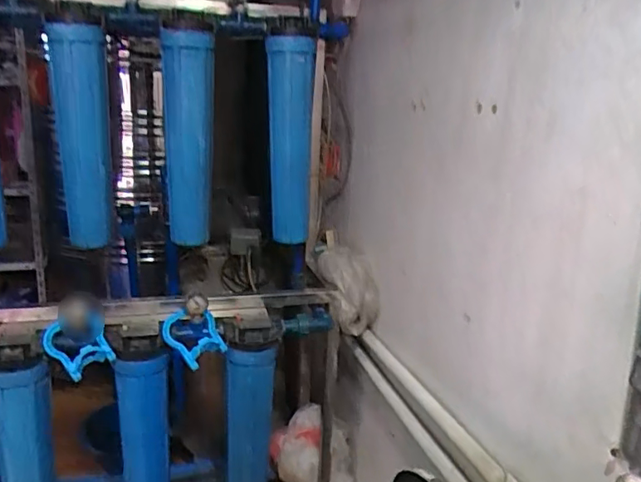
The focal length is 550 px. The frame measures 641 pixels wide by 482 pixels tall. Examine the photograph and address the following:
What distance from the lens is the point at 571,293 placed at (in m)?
0.719

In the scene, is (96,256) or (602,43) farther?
(96,256)

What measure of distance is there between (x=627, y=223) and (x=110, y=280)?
2.057m

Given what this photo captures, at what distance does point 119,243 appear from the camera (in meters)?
2.101

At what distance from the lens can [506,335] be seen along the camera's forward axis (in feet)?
2.915

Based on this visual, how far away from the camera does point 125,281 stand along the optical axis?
223.5 cm

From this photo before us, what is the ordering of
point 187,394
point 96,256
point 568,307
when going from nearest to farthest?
point 568,307
point 187,394
point 96,256

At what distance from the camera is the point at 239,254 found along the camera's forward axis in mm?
1717

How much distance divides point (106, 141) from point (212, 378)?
2.791ft

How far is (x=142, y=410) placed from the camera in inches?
49.76

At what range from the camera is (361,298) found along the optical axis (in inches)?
56.24

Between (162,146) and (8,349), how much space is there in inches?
40.04

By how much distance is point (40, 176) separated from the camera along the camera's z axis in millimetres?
2565

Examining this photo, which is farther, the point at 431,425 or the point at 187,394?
the point at 187,394

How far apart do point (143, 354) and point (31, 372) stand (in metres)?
0.227

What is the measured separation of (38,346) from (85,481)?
2.817 feet

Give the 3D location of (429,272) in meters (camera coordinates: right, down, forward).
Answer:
(0.247, 0.071, 1.236)

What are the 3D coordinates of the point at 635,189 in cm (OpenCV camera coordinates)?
(35.7, -5.9, 61.8)

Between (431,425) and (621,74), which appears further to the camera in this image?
(431,425)

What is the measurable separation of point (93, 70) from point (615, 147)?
3.580 feet

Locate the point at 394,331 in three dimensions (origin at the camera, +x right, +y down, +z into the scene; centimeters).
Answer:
(18.7, 22.8, 136.9)

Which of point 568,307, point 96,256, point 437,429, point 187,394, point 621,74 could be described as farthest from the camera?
point 96,256

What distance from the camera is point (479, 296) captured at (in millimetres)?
988
